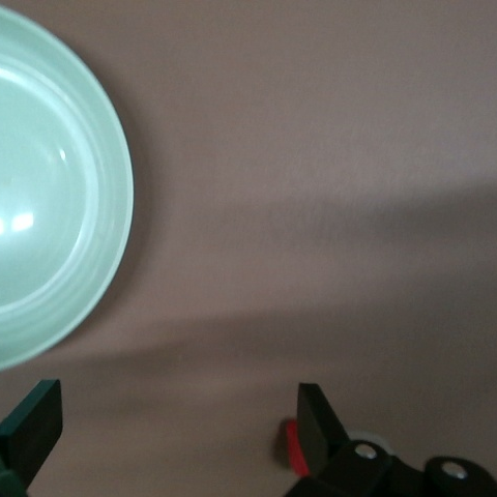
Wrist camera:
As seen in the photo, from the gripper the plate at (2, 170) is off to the left.
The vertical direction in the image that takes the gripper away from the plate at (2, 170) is down.
